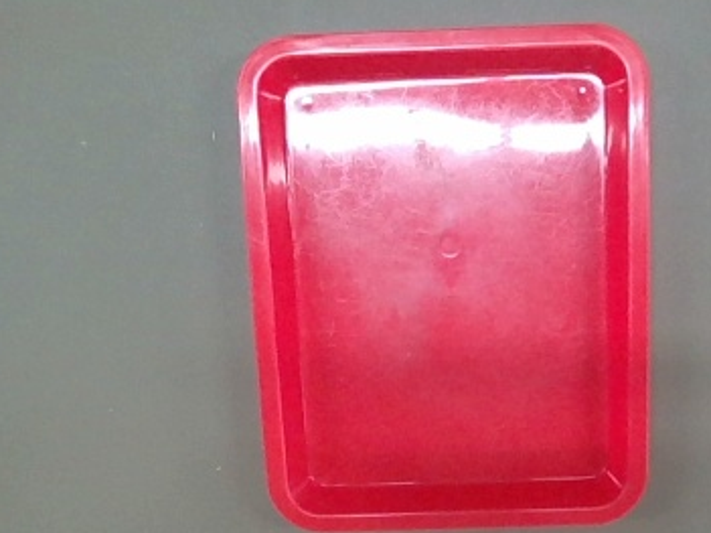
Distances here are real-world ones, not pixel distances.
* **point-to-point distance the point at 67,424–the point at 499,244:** 341 mm
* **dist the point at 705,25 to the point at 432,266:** 244 mm
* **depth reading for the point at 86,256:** 589 mm
